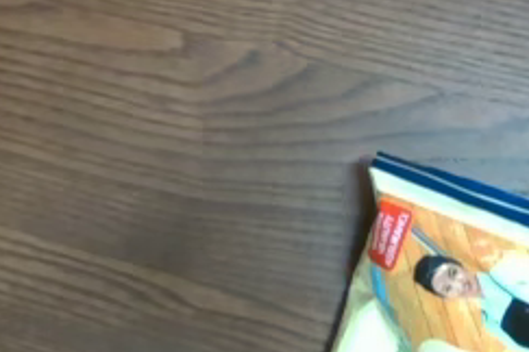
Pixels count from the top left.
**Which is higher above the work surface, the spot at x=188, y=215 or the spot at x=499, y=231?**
The spot at x=499, y=231

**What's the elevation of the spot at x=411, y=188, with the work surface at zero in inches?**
1.4 inches

